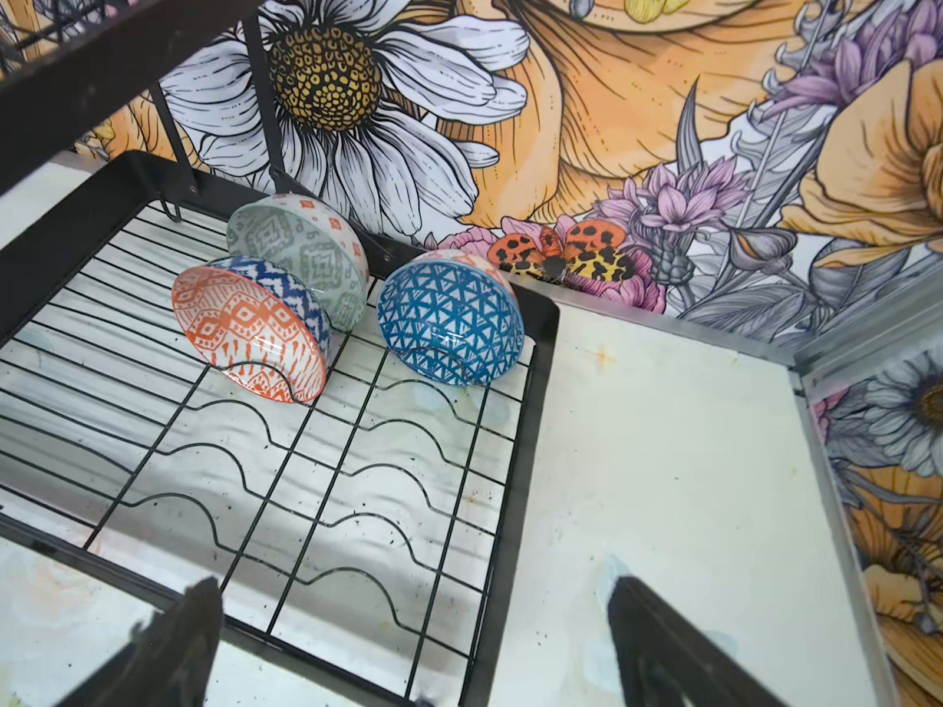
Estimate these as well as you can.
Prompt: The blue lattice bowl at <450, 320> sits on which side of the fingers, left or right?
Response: right

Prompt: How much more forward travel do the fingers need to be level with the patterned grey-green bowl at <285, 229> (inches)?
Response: 9.4 inches

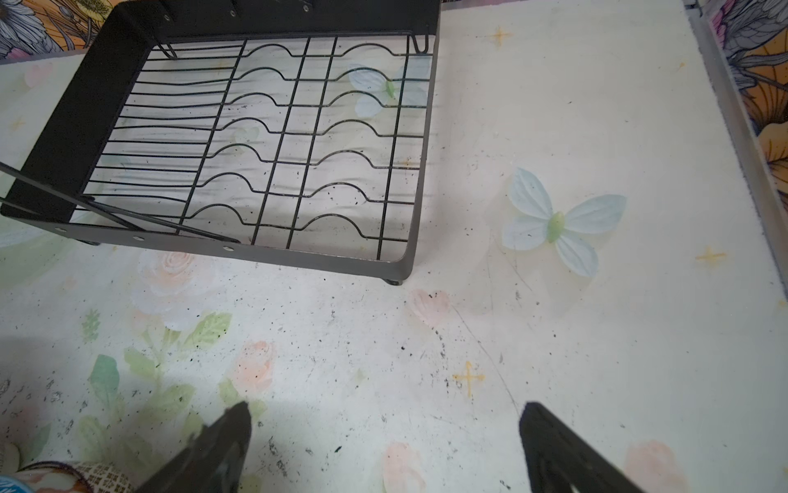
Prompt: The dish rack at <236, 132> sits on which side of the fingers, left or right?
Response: left

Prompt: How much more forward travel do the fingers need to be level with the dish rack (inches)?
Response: 11.2 inches

